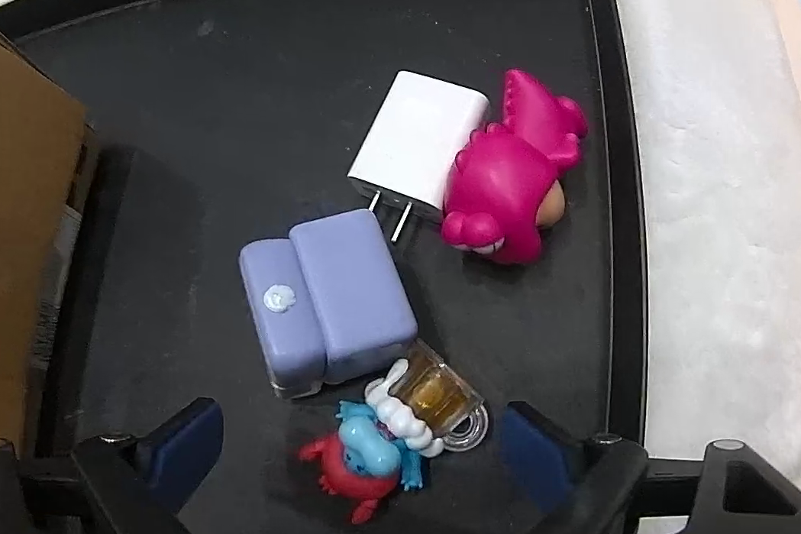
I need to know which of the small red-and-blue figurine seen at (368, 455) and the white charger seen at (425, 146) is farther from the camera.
the white charger
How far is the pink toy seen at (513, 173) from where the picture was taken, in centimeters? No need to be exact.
The depth is 17 centimeters.
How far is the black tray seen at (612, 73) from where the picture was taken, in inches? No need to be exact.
8 inches.
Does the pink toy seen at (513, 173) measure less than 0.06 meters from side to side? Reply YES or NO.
YES.
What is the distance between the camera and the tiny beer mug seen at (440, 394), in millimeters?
Depth: 173 millimeters.
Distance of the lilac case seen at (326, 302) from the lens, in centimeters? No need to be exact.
Around 17 centimeters.
